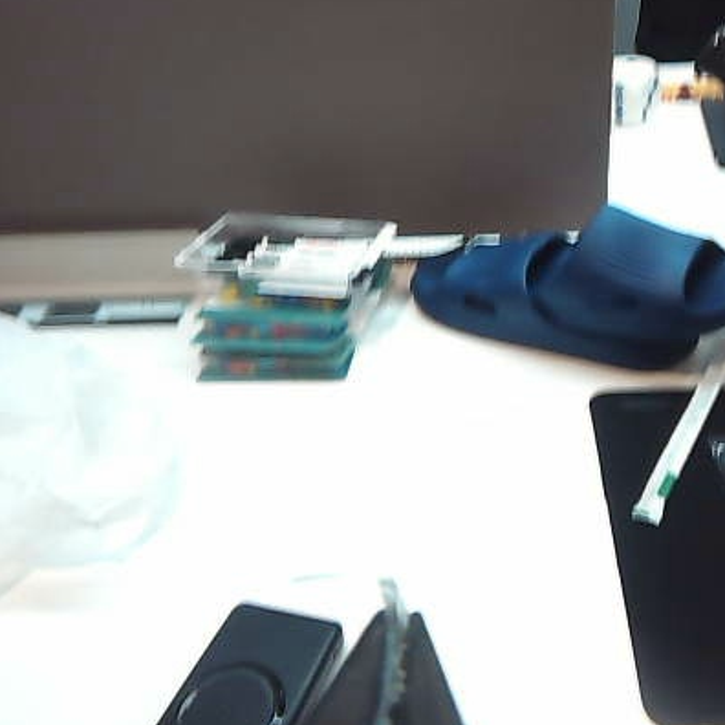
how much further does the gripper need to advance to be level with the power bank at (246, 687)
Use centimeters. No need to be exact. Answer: 20cm.
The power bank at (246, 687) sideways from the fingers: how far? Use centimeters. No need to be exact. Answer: Left 11cm.
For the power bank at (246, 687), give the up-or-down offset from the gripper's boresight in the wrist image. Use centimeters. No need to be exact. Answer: Down 31cm.
